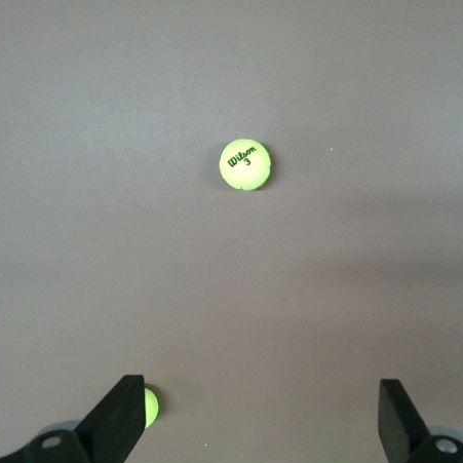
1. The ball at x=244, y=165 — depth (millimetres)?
516mm
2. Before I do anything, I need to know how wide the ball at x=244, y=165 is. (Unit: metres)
0.068m
